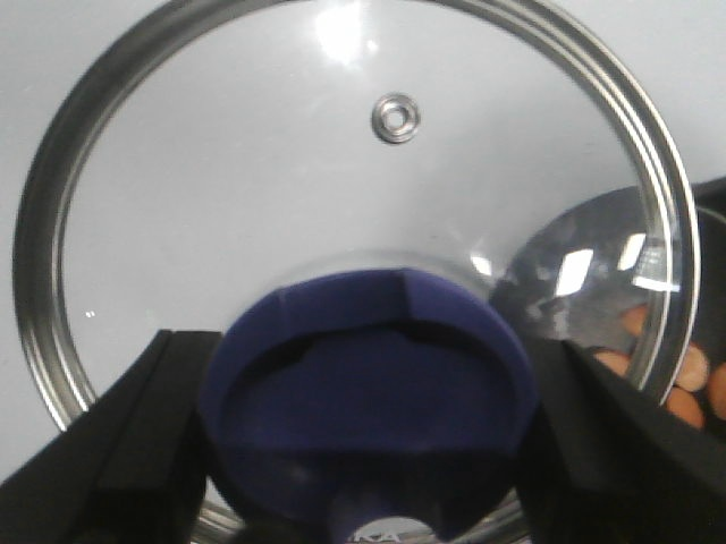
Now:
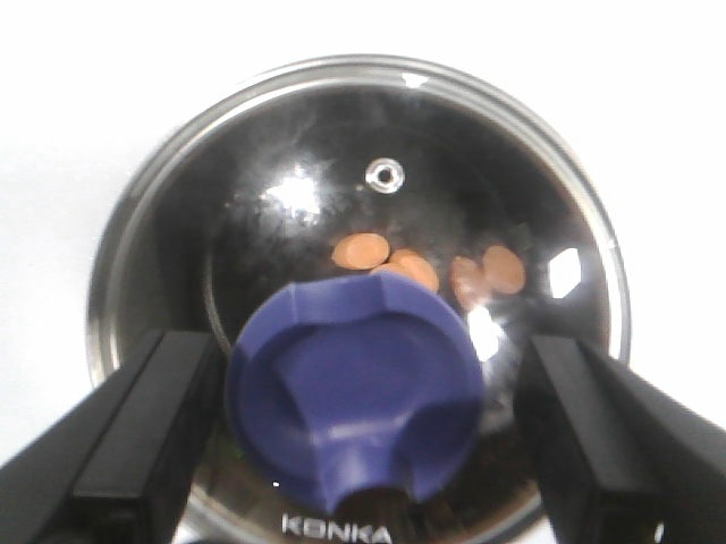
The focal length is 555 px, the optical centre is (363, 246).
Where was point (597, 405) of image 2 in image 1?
on the gripper
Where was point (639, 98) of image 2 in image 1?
out of view
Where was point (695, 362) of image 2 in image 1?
out of view
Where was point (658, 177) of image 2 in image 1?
out of view
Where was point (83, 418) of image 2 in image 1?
on the gripper
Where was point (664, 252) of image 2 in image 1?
out of view
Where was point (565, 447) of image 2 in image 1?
on the gripper
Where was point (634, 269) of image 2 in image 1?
out of view
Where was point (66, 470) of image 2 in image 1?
on the gripper
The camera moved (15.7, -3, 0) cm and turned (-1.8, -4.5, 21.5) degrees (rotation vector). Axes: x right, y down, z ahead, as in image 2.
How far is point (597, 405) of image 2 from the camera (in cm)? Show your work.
Match in image 1: it moves with the camera, so can't triangulate
Estimated depth ~ 8.7 cm
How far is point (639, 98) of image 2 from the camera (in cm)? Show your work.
Match in image 1: out of view, so can't triangulate
Estimated depth ~ 25.3 cm
